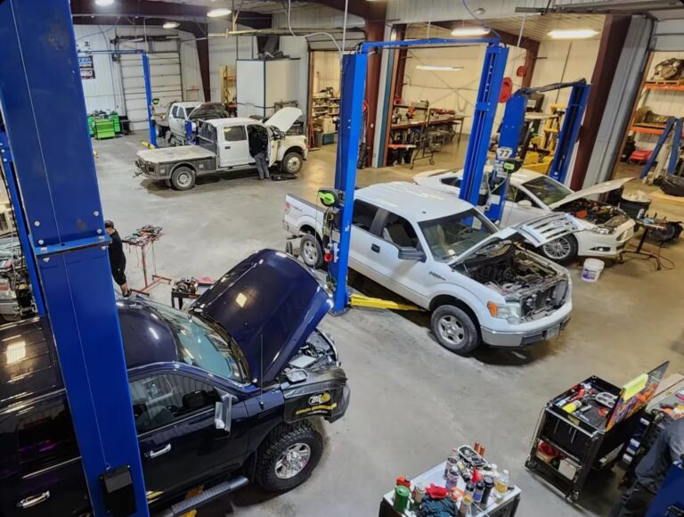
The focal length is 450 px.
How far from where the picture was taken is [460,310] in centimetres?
559

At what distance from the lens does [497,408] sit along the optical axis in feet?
16.1

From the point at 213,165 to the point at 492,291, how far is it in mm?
9391

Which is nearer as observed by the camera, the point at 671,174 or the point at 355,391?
the point at 355,391

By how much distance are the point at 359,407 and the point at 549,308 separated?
9.03 feet

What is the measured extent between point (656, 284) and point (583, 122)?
15.8 ft

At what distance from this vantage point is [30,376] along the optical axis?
278 cm

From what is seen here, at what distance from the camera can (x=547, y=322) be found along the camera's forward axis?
536 cm

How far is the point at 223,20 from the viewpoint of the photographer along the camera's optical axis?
19.7 metres

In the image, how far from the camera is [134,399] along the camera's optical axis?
2.93 m

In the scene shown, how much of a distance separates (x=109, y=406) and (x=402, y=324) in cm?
457

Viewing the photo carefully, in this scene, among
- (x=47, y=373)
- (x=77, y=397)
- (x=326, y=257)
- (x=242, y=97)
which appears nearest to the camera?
(x=77, y=397)

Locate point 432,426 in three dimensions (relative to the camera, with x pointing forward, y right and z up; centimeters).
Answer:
(458, 92, -172)

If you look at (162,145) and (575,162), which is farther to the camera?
(162,145)

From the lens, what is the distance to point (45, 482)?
8.64ft

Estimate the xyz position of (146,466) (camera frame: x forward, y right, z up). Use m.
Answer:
(2.96, -1.29, -1.38)

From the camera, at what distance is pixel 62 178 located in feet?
5.95

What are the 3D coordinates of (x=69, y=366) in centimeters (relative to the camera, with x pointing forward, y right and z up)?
(208, -127, -50)

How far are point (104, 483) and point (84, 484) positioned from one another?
56 cm

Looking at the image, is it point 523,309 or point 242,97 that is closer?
point 523,309

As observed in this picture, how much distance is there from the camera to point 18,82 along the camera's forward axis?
5.37 ft

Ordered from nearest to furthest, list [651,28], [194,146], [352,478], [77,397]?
[77,397], [352,478], [651,28], [194,146]

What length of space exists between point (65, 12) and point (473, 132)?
665 cm
